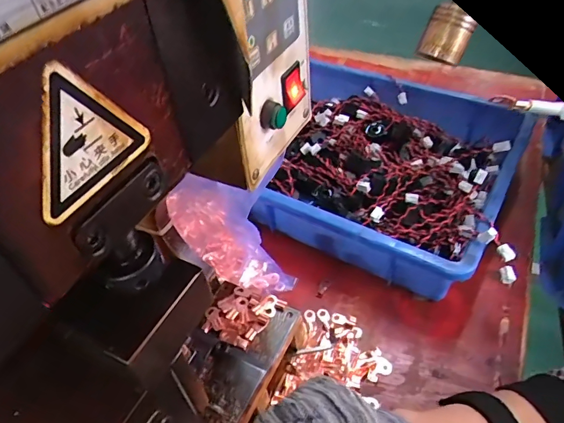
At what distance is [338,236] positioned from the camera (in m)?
0.432

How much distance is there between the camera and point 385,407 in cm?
37.0

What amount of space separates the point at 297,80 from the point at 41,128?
20.9 centimetres

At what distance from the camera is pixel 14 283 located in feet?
0.427

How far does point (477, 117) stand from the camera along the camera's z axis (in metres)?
0.525

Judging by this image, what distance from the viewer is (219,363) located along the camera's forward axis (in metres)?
0.341

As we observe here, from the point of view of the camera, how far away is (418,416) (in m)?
0.307

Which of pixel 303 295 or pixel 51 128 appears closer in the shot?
pixel 51 128

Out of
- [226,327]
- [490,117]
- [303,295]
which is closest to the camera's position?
[226,327]

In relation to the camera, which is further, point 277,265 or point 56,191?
point 277,265

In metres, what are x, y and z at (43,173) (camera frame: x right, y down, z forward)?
(-0.072, -0.011, 0.128)

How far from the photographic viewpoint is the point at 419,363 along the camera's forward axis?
1.294 feet

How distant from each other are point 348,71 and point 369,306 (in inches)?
13.53

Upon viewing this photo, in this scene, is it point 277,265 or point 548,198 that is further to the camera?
point 548,198

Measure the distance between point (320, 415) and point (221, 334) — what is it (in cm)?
14.0

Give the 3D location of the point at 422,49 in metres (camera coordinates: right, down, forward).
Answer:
(0.078, -0.089, 0.235)

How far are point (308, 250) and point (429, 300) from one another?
0.141 metres

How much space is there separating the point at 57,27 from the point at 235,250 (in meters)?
0.372

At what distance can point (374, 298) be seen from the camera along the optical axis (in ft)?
1.466

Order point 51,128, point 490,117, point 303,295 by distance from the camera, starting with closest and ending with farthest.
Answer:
point 51,128
point 303,295
point 490,117

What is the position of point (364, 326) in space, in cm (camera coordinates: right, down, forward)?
(8.3, 11.5, 42.5)

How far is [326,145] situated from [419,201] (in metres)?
0.144

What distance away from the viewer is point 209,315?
1.222 feet
